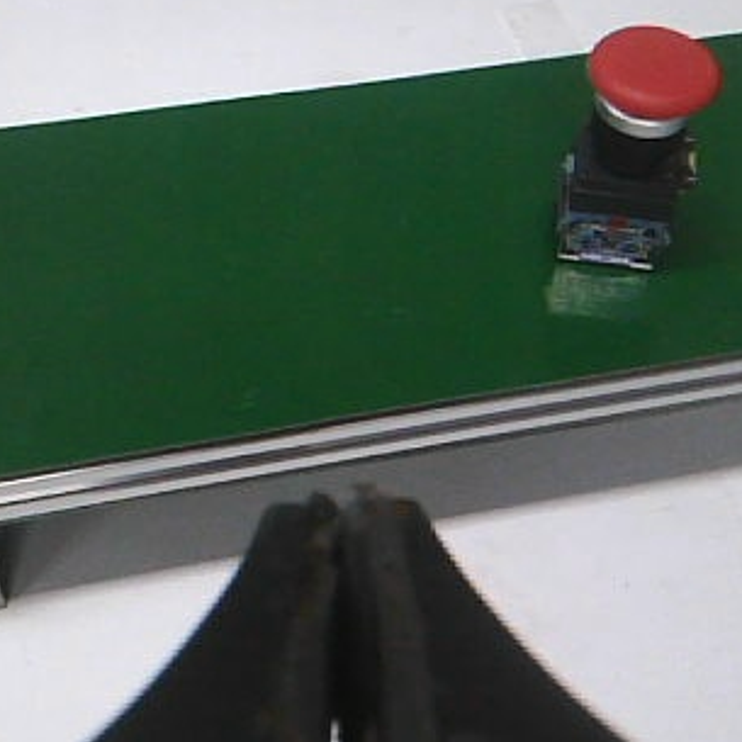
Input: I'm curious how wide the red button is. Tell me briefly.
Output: Best guess: 3.7 cm.
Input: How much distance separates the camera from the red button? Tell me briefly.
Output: Approximately 34.7 cm.
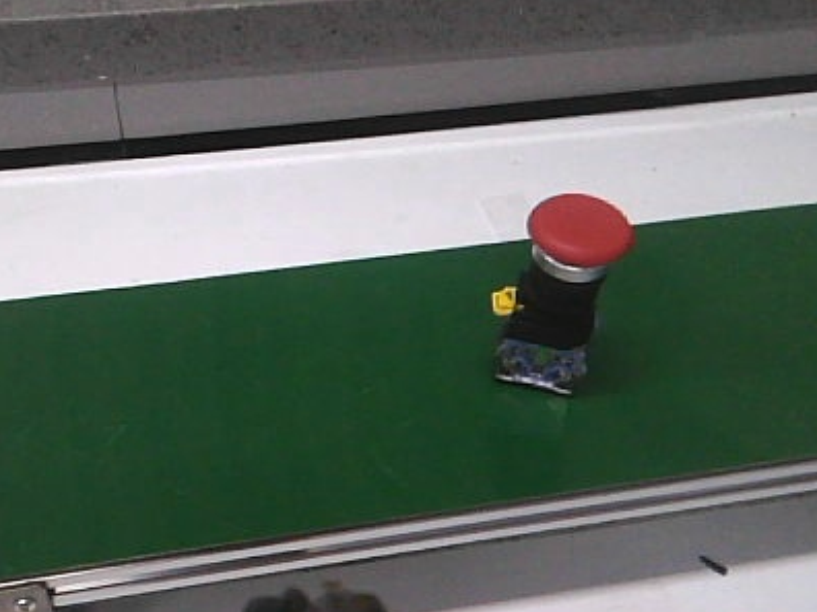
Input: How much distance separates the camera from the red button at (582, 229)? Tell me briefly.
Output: Approximately 36.8 cm.
